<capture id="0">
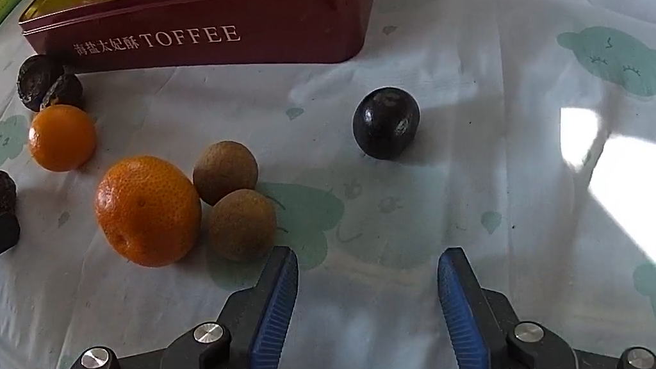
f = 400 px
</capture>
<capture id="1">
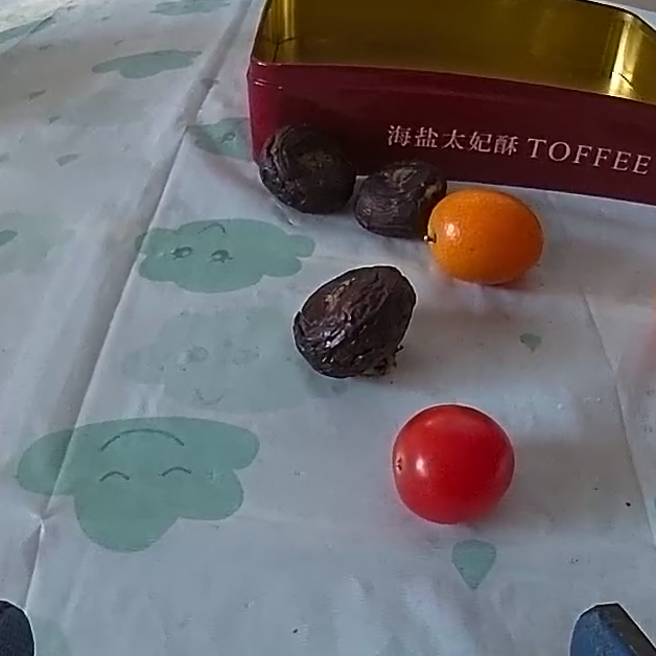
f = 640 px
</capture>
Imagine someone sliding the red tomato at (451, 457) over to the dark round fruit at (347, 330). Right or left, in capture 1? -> Left.
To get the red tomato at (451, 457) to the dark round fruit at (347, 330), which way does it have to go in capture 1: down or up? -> Up.
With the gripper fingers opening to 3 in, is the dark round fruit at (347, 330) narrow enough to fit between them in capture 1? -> Yes.
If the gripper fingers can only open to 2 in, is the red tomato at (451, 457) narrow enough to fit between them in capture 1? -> Yes.
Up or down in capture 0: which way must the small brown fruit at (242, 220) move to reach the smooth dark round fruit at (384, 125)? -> Up.
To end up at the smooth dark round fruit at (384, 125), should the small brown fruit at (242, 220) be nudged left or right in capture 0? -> Right.
